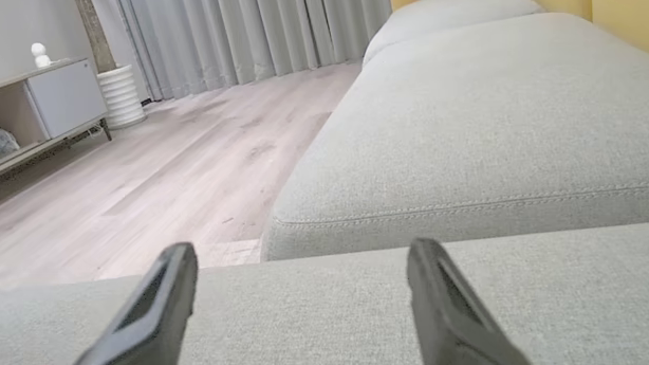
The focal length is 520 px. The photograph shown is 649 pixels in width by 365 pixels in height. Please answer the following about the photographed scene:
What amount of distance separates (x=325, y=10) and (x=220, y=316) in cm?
344.4

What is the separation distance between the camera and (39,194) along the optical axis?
2282mm

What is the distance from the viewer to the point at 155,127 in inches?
121.53

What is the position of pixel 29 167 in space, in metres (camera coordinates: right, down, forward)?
(-1.682, -0.086, 2.877)

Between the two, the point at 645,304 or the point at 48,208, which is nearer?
the point at 645,304

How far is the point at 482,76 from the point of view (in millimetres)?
833

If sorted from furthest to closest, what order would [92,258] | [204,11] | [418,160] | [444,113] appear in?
[204,11]
[92,258]
[444,113]
[418,160]

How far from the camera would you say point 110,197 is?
6.484 ft

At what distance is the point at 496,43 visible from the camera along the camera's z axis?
1.078 metres

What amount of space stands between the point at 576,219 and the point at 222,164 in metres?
1.671

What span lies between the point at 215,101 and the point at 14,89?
124.2 cm

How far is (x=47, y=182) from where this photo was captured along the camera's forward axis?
244.6 cm

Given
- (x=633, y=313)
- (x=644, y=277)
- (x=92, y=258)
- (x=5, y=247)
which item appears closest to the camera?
(x=633, y=313)

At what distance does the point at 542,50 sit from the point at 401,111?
1.119 ft

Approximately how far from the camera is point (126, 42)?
3.831 m

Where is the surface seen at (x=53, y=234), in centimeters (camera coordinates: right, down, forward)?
(-93.2, 17.8, 173.1)

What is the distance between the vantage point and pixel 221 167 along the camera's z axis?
6.528 feet

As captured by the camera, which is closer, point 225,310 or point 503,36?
point 225,310

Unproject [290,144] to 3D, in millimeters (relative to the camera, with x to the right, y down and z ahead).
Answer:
(-137, -149, 2069)

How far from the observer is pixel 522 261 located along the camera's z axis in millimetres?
341

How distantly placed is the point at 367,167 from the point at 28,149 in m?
2.393

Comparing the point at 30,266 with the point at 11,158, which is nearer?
the point at 30,266

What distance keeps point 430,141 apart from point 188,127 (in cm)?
241.0
